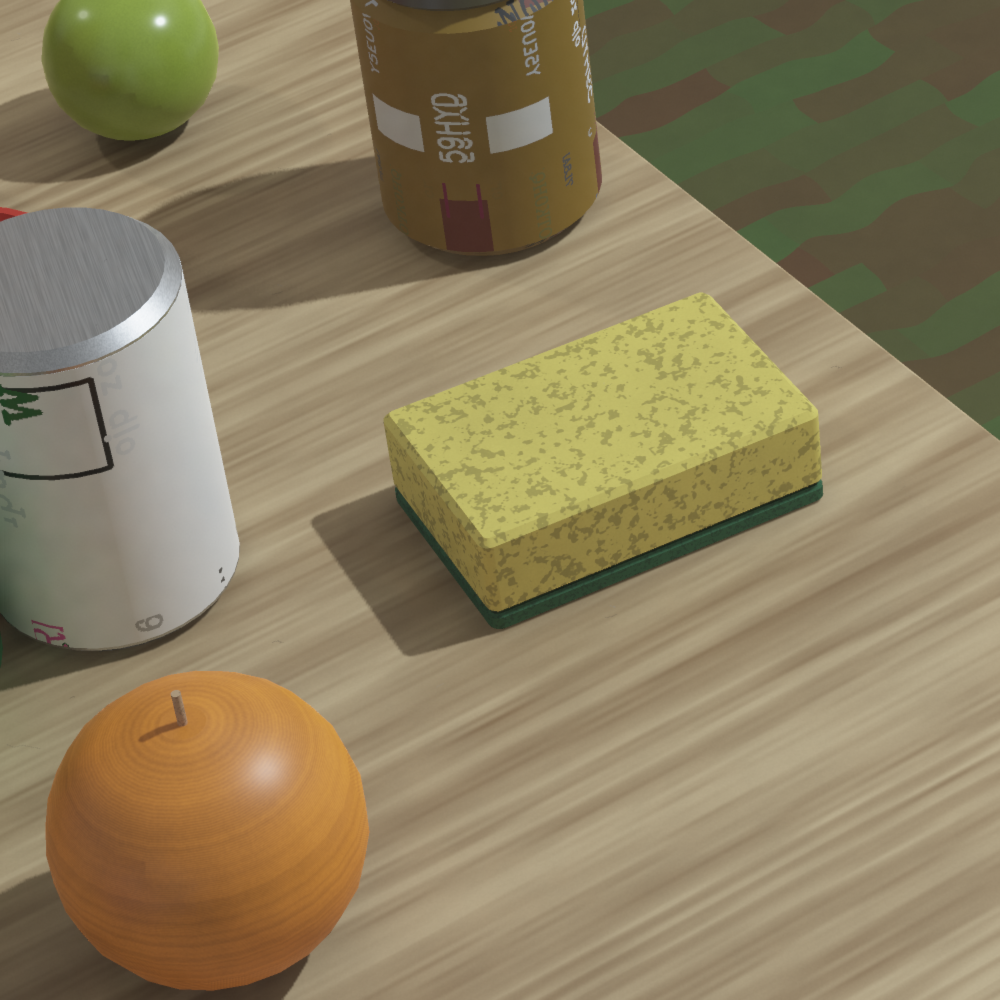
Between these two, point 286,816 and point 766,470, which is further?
point 766,470

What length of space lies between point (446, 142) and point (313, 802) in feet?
0.98

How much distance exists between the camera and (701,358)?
3.322 ft

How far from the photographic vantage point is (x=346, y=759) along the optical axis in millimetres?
873

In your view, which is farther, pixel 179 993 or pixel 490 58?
pixel 490 58

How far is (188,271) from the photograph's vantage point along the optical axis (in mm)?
1131

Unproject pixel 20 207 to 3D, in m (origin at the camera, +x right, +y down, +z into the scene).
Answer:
(-0.163, -0.099, 1.170)

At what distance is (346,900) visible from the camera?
87.2cm

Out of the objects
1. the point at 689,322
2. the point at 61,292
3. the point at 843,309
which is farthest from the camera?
the point at 843,309

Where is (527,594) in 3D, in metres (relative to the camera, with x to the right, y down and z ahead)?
(0.008, 0.027, 0.978)

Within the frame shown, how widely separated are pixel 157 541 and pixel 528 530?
105mm

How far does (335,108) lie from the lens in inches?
47.05

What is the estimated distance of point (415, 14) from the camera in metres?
1.06

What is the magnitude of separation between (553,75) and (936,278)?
1518mm

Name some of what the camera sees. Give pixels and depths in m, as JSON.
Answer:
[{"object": "can", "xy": [104, 437], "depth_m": 0.940}]

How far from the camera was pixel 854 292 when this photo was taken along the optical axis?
256.4 centimetres

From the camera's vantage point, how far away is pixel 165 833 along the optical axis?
841 millimetres

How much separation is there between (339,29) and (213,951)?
474mm
